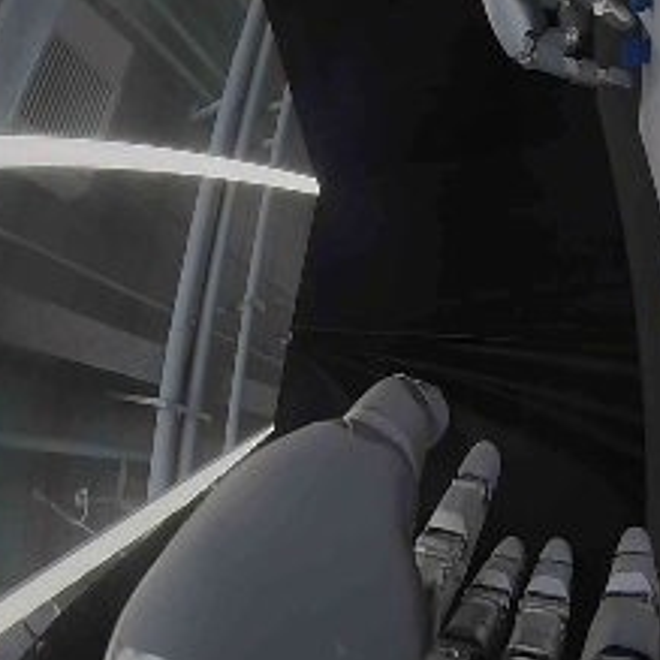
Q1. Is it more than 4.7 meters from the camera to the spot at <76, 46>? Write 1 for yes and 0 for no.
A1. 0

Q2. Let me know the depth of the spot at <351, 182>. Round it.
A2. approx. 1.7 meters

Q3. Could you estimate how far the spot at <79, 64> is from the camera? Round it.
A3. approx. 2.1 meters

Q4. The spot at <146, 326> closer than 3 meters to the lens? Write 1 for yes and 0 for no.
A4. 1

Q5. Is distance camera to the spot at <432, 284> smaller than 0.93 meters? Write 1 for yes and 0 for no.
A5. 0

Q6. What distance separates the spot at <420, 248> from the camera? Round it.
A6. approx. 1.4 meters

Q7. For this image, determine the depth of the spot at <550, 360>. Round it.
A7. approx. 1.0 meters

